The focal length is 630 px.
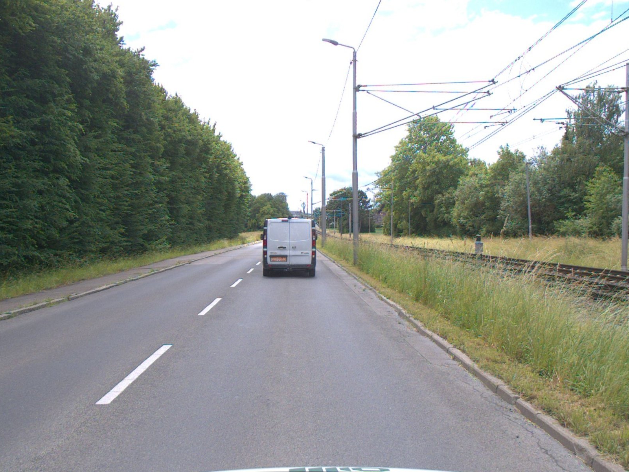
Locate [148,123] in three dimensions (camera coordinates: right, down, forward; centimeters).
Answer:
(-1004, -650, 3834)

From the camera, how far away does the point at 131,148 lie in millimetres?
35175

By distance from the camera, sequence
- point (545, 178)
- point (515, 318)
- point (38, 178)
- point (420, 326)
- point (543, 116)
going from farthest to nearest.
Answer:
point (545, 178) → point (543, 116) → point (38, 178) → point (420, 326) → point (515, 318)

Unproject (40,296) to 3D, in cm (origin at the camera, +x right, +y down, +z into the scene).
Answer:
(-717, 150, 1653)

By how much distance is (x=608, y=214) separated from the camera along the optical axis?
159 feet

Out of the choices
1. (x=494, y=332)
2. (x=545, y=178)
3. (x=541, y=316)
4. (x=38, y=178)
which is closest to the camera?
(x=541, y=316)

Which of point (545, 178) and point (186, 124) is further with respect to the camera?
point (545, 178)

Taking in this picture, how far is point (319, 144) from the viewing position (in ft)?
186

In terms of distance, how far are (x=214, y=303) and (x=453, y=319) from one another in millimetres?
5242

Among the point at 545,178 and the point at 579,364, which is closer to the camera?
the point at 579,364

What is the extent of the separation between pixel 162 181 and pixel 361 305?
3191 centimetres

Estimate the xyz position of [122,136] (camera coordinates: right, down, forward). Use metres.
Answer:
(-10.29, -5.06, 33.86)

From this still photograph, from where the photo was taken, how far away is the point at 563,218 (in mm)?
58025

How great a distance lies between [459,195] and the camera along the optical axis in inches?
2960

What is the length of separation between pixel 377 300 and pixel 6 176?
12543 mm

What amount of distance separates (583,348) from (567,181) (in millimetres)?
57635

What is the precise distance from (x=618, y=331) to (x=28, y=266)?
21835 mm

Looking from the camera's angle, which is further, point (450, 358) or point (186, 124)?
point (186, 124)

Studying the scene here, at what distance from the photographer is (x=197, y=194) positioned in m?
59.2

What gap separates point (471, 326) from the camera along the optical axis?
382 inches

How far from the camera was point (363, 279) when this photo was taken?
1978cm

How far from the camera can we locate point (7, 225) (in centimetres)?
2002

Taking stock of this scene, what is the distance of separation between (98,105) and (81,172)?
3756 mm
